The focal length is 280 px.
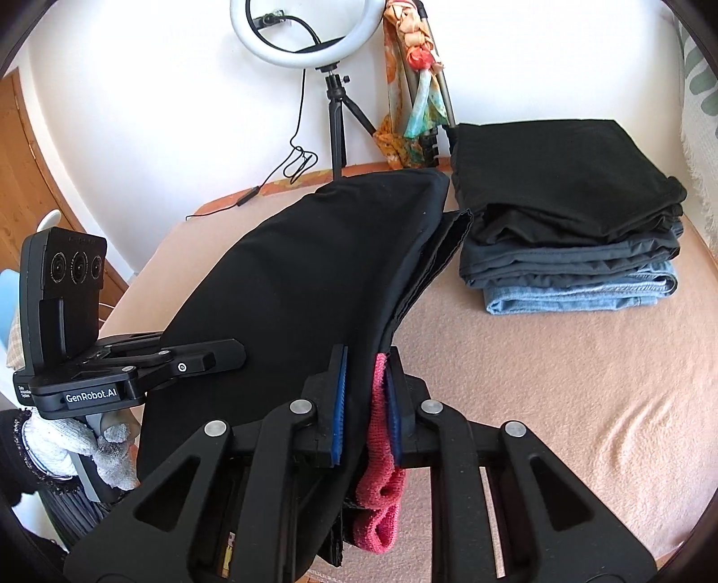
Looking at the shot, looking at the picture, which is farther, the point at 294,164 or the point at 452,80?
the point at 294,164

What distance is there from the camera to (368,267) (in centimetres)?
15.0

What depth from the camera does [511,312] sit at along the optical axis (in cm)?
20.9

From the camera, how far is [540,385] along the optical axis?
16.1cm

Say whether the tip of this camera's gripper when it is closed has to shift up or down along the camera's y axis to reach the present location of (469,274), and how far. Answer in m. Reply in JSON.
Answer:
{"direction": "up", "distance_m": 0.044}

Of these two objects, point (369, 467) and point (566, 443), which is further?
point (566, 443)

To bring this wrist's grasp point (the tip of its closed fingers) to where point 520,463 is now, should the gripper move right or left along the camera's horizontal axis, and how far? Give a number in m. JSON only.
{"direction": "right", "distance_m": 0.039}

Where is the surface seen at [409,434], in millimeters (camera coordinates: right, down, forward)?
(14, 42, 68)

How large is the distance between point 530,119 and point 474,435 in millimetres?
500

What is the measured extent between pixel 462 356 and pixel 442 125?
36.2 cm

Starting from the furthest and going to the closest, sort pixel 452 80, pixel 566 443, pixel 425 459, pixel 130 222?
pixel 130 222 → pixel 452 80 → pixel 566 443 → pixel 425 459

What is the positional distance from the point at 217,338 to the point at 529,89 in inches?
21.05

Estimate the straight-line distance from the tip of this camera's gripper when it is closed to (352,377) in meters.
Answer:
0.021

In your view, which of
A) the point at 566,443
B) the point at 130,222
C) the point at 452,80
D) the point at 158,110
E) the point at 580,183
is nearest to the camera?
the point at 566,443

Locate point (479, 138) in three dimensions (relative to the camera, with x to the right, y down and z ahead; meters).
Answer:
(0.148, -0.180, 0.285)

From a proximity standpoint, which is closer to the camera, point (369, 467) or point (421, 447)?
point (421, 447)

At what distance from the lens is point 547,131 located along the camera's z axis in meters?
0.235

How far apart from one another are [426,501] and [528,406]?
0.095 metres

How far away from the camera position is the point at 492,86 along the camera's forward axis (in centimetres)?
32.9

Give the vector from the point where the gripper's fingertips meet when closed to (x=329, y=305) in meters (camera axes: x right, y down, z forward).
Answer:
(-0.017, -0.025, 0.018)

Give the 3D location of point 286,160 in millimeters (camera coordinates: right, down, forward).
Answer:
(-162, -273, 556)

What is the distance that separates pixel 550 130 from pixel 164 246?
83.0 centimetres

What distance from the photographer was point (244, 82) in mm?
425

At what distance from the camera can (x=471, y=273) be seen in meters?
0.201

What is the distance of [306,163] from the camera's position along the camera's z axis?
518 millimetres

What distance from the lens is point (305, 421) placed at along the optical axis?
0.233 feet

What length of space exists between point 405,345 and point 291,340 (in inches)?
4.28
